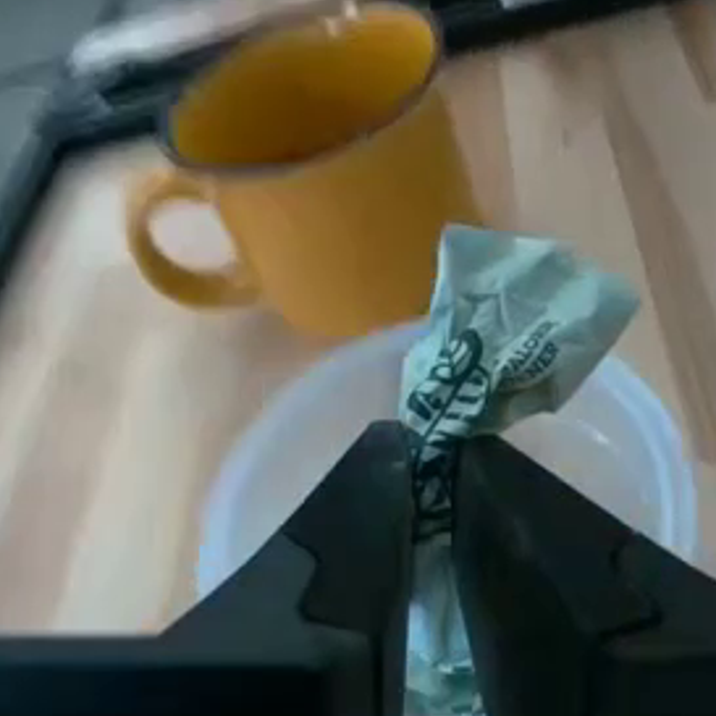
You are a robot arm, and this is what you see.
Would moving the cup rightward in the camera view bring it horizontally closer to the pale green paper sachet near (531, 308)?
Answer: Yes
If a tracker's offset is estimated x minus true x (rightward positive), and it put the estimate on the pale green paper sachet near (531, 308) when the truth was the cup, is the offset negative or positive?
Answer: Positive
Suppose a cable pulls the cup and the pale green paper sachet near (531, 308) toward the lens at the same speed. Does the cup arrive first?
Answer: No
Under the rule 'ignore the cup unless it is the nearer of it and the pale green paper sachet near (531, 308) to the lens', is the cup ignored?
Answer: Yes
